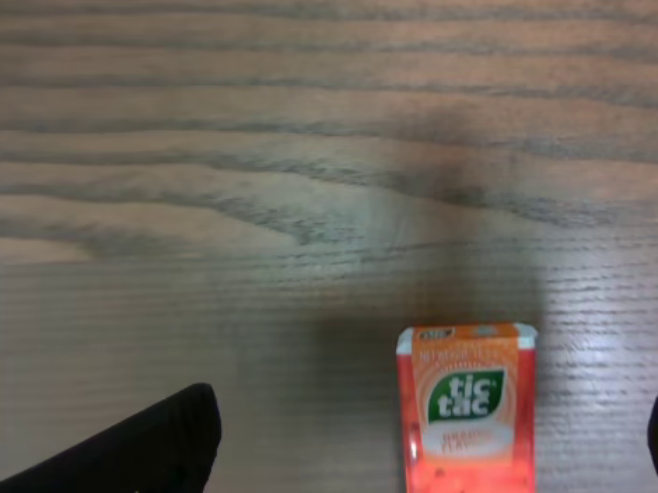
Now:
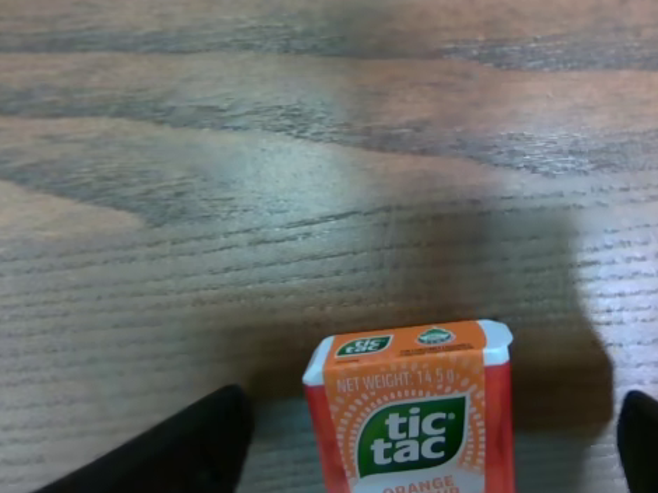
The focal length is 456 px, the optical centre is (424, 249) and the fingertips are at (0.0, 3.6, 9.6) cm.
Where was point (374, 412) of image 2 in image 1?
[442, 376]
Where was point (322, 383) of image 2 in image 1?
[410, 353]
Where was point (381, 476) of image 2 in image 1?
[442, 424]
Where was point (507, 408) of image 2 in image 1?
[531, 380]
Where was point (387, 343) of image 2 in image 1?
[451, 333]
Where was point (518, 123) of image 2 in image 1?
[546, 191]
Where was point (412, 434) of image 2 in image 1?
[466, 395]
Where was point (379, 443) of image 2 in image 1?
[443, 399]
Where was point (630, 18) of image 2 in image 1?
[623, 129]
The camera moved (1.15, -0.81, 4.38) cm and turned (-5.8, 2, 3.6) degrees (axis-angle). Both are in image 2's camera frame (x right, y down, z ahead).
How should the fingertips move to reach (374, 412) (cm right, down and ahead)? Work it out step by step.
Match in image 1: (442, 376)
Lens distortion: small
With the camera's turn undone = (442, 376) rotated by (5.8, -2, -3.6) degrees = (432, 327)
Shift in y = 327 - 412 = -85 px
Pixels from centre = 327 - 249 = 78 px
Depth = (focal length * move down - pixels from centre * move ahead) / shift = (456 * (-0.81) - 78 * 4.38) / (-85) = (-369.36 - 341.64) / (-85) = -711 / (-85) = 8.4 cm
Right of the camera = (x - centre x) * depth / focal length = (374 - 424) * 8.4 / 456 = -0.9 cm
Down from the camera = (y - centre y) * depth / focal length = (412 - 249) * 8.4 / 456 = 3.0 cm
Offset = (right, down, depth) - fingertips = (-0.9, 3.0, 8.4) - (0.0, 3.6, 9.6) = (-0.9, -0.6, -1.2) cm
Would closing now pinch that exact spot? maybe
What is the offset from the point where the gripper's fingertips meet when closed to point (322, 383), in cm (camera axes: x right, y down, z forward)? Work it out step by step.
Match in image 1: (410, 353)
Lens distortion: small
With the camera's turn undone = (410, 353) rotated by (5.8, -2, -3.6) degrees = (399, 307)
Shift in x = 399 - 322 = 77 px
Pixels from centre = 399 - 424 = -25 px
Depth = (focal length * move right - pixels from centre * move ahead) / shift = (456 * 1.15 - (-25) * 4.38) / 77 = (524.4 - (-109.5)) / 77 = 633.9 / 77 = 8.2 cm
Right of the camera = (x - centre x) * depth / focal length = (322 - 424) * 8.2 / 456 = -1.8 cm
Down from the camera = (y - centre y) * depth / focal length = (383 - 249) * 8.2 / 456 = 2.4 cm
Offset = (right, down, depth) - fingertips = (-1.8, 2.4, 8.2) - (0.0, 3.6, 9.6) = (-1.8, -1.2, -1.4) cm
Would closing now pinch that exact spot? maybe
